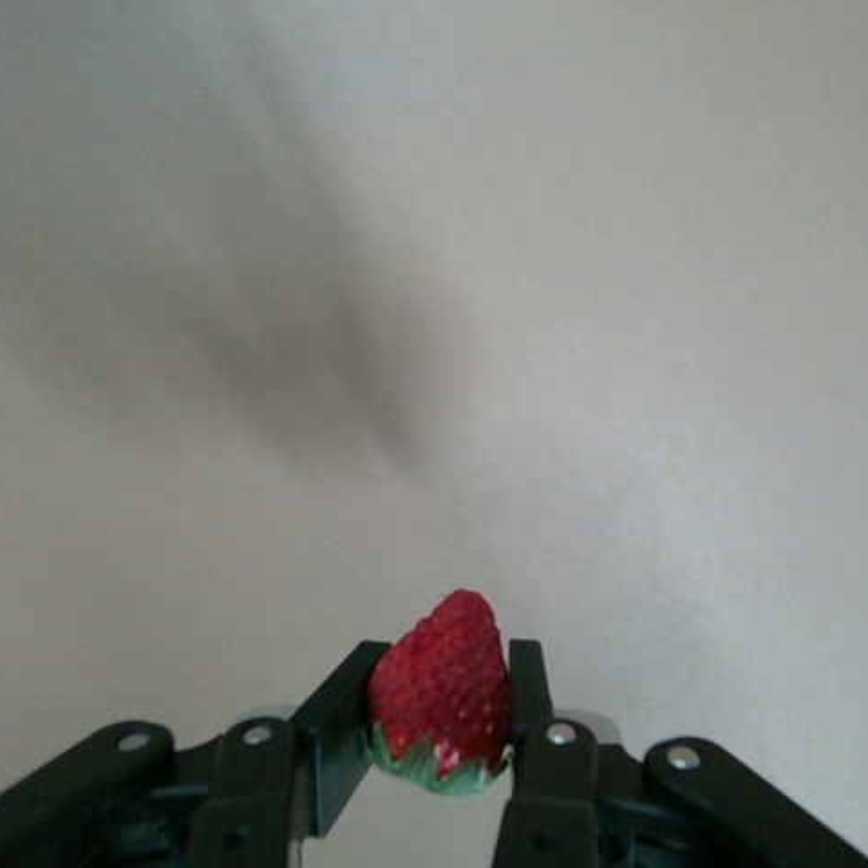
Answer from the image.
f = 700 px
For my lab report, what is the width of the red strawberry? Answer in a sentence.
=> My estimate is 2.7 centimeters.
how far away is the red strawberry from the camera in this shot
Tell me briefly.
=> 12.9 centimeters or so.
